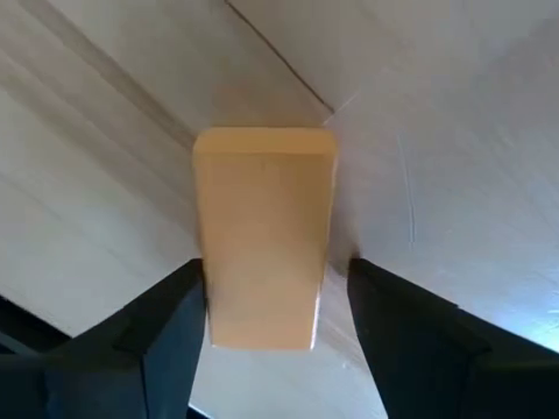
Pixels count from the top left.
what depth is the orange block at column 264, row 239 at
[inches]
About 3.6in.
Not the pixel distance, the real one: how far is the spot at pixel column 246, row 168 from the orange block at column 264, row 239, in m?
It's about 0.019m.
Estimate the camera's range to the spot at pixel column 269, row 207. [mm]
I'd estimate 88mm.
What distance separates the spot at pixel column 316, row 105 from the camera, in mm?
92mm from the camera.
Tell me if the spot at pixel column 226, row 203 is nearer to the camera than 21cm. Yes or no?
Yes
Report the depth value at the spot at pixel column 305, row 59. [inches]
3.4in from the camera.
